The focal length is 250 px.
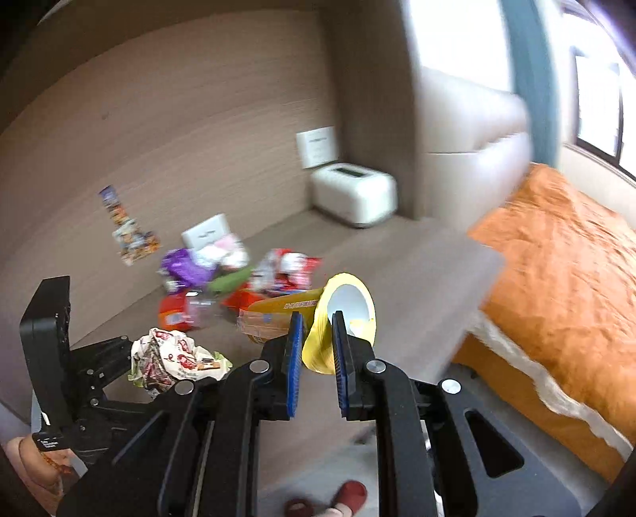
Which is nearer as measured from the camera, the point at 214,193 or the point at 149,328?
the point at 149,328

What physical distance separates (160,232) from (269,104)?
1.101 ft

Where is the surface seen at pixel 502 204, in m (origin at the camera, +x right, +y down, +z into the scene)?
(0.863, -0.265, 0.870)

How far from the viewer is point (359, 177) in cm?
46.3

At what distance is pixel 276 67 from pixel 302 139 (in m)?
0.177

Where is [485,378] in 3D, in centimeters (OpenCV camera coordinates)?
(66.6, 46.0, 70.5)

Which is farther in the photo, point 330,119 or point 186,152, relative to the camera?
point 330,119

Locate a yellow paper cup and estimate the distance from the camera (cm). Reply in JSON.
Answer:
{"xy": [320, 340], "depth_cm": 12.3}

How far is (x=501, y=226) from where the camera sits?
78.2 centimetres

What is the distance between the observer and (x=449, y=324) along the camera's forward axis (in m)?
0.289

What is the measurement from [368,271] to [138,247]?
44.0 cm

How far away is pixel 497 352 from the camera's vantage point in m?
0.587

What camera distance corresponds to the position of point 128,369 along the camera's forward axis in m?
0.162

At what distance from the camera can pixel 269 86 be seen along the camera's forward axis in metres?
0.392

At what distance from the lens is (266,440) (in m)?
0.212

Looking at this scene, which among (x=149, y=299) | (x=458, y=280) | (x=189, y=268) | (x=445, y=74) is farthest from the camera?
(x=445, y=74)

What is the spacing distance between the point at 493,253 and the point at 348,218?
0.991ft

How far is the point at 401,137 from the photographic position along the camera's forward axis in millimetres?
401
